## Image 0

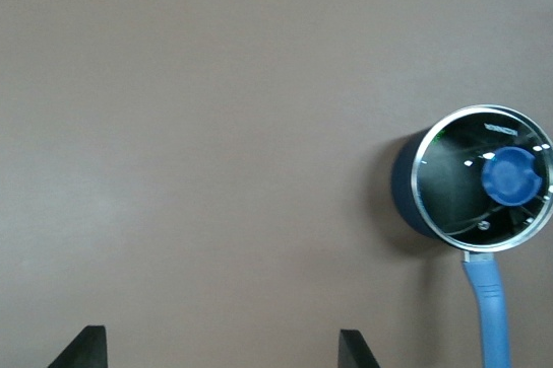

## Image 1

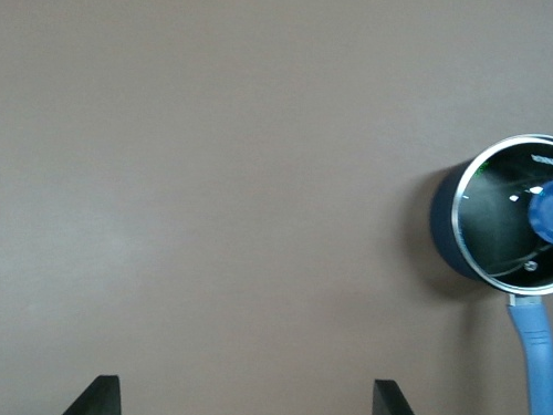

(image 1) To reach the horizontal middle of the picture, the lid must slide left.
